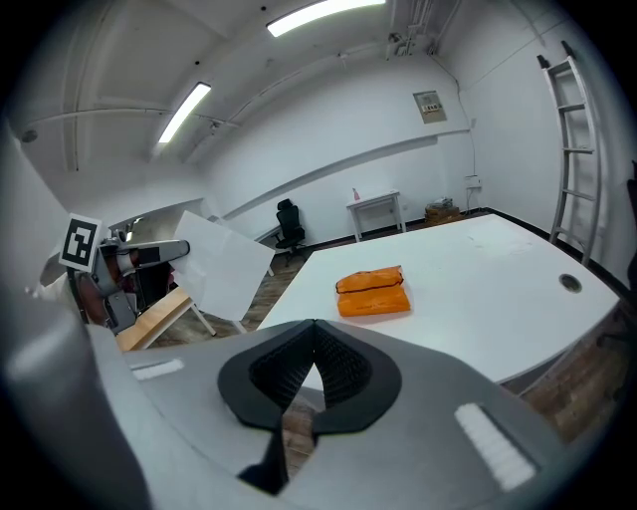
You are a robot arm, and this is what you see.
At what distance from the camera does the broad sheet at (224,262) appear (m)?
0.21 metres
Tell me which of the surface at (267,283) and the surface at (217,177) sits nearer to the lens.
the surface at (267,283)
The surface at (191,178) — depth (m)?
2.54 metres
